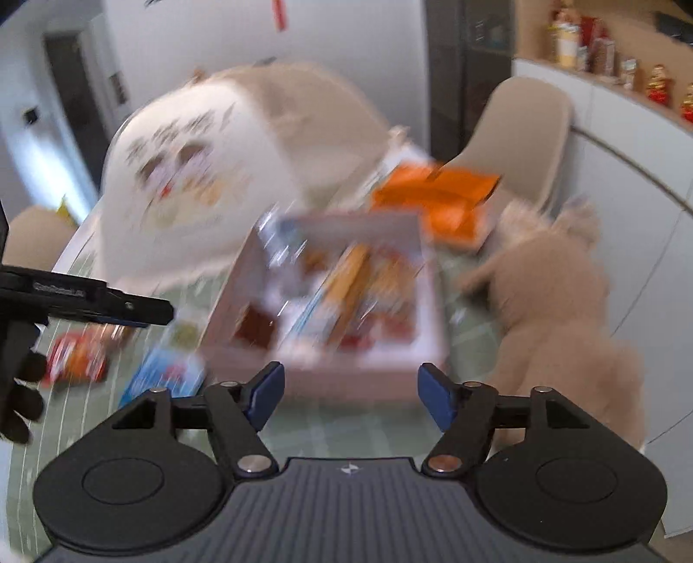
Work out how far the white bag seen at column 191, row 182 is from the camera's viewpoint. 39.7cm
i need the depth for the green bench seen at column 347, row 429 25.1cm
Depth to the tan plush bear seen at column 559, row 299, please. 21.2cm
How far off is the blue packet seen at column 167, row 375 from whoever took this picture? 28.6cm
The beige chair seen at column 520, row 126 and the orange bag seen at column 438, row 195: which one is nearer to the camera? the orange bag
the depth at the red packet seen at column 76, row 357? 30.8cm
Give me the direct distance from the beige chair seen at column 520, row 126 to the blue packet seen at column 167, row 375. 125.0cm
